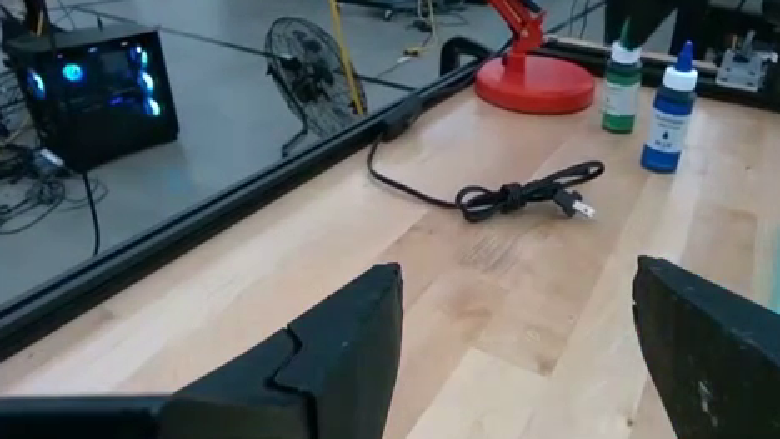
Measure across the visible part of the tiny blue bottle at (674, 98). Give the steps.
True size ≈ 12.2 cm
Edges: (658, 170), (687, 42)
Size in pixels = √((687 - 658)² + (170 - 42)²) = 131 px
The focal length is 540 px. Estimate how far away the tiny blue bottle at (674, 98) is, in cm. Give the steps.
Depth = focal length × true size / size in pixels = 540 × 12.2 / 131 = 50.3 cm
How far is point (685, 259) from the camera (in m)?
0.409
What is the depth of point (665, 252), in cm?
41.4
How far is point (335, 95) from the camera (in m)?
2.300
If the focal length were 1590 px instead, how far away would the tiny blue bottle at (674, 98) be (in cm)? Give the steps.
Depth = focal length × true size / size in pixels = 1590 × 12.2 / 131 = 148.1 cm
